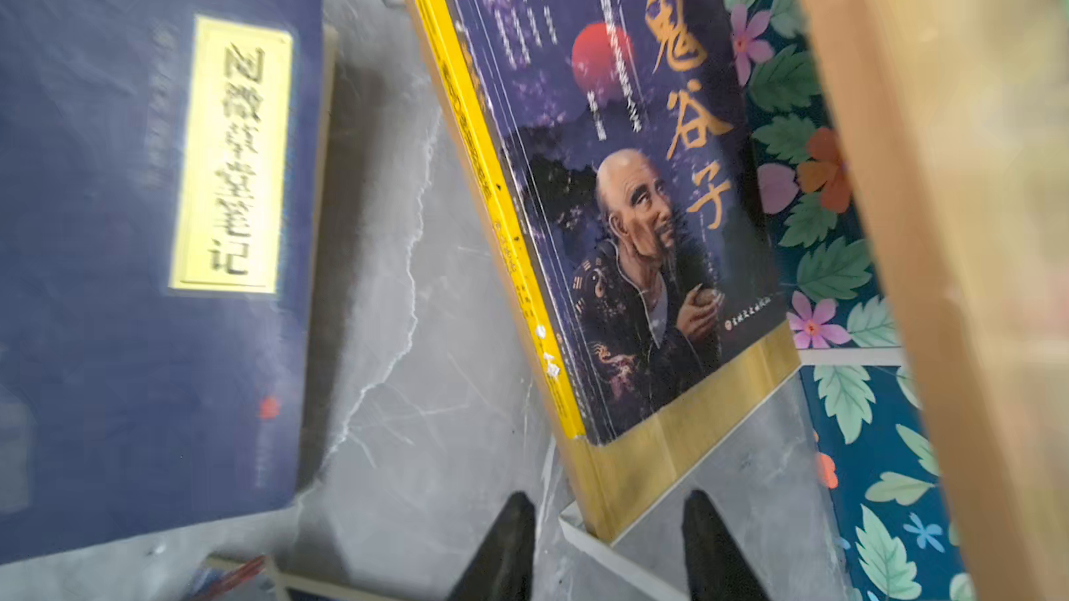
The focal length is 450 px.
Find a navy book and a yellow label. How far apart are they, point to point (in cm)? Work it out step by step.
Navy book: pixel (132, 94), depth: about 15.7 cm
Yellow label: pixel (239, 97), depth: about 16.8 cm
Gap across the image: about 2.8 cm
Depth gap = 16.8 - 15.7 = 1.1 cm
Distance = sqrt(gap across the image^2 + depth gap^2) = sqrt(2.8^2 + 1.1^2) = 3.0 cm
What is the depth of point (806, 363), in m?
0.418
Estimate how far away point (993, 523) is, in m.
0.083
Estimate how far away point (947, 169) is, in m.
0.077
